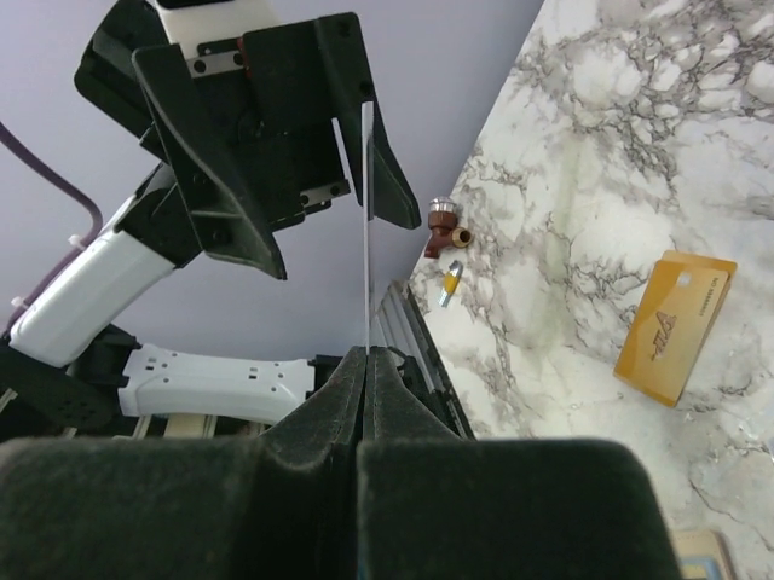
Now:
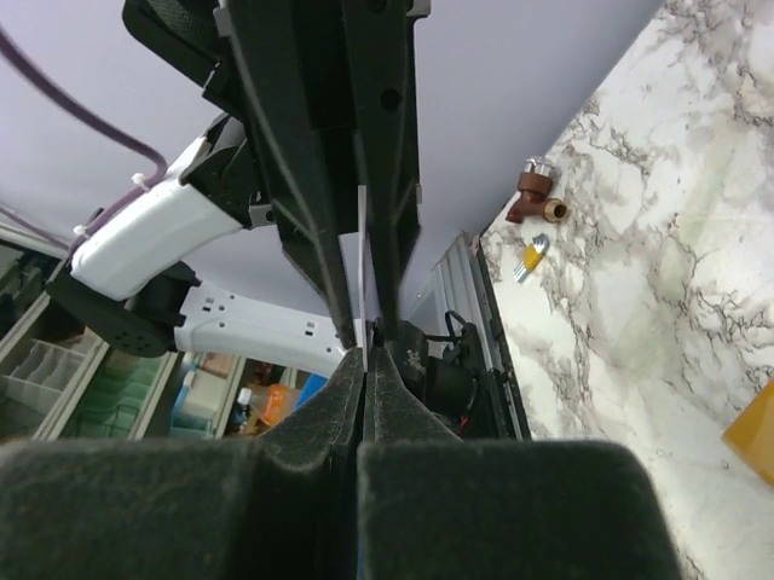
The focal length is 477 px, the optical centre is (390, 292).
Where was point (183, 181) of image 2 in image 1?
[116, 229]
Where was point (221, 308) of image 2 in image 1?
[164, 365]
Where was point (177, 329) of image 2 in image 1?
[121, 390]
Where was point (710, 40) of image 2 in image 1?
[548, 82]
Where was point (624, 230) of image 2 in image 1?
[516, 237]
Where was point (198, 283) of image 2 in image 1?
[140, 346]
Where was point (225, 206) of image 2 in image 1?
[157, 247]
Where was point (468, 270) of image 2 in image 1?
[402, 312]
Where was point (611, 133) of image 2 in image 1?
[494, 166]
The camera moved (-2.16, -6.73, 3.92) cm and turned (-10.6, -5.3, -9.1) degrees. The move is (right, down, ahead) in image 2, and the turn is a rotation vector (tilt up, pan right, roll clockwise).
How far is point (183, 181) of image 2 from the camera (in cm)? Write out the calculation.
In image 1: (116, 229)
Lens distortion: small
Without the rotation = (116, 229) rotated by (10.6, 5.3, 9.1) degrees = (180, 101)
Disparity in y = 101 - 181 = -80 px
Pixels from centre = 101 - 292 = -191 px
Depth = (focal length × move down - pixels from centre × move ahead) / disparity = (477 × (-6.73) - (-191) × 3.92) / (-80) = (-3210.21 - (-748.72)) / (-80) = -2461.49 / (-80) = 30.8 cm
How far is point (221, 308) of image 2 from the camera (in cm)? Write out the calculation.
In image 1: (164, 365)
Lens distortion: small
Without the rotation = (164, 365) rotated by (10.6, 5.3, 9.1) degrees = (215, 244)
Disparity in y = 244 - 308 = -64 px
Pixels from centre = 244 - 292 = -48 px
Depth = (focal length × move down - pixels from centre × move ahead) / disparity = (477 × (-6.73) - (-48) × 3.92) / (-64) = (-3210.21 - (-188.16)) / (-64) = -3022.05 / (-64) = 47.2 cm
